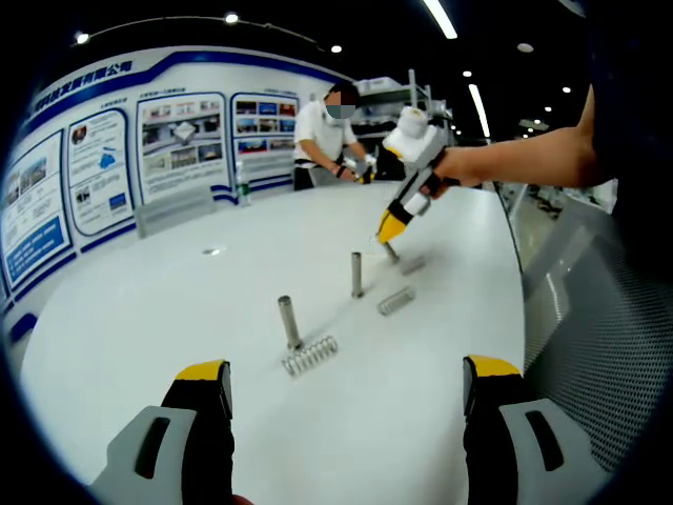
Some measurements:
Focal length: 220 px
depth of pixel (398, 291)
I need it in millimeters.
I'd estimate 283 mm.
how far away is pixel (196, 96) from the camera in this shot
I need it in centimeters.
It's roughly 136.0 cm from the lens.
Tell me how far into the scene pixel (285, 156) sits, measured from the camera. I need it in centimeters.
It's roughly 242.5 cm from the lens.
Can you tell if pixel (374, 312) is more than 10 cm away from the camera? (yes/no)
yes
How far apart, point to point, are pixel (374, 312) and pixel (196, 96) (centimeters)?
243.3 cm or so.
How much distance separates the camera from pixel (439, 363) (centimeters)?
17.5 cm.
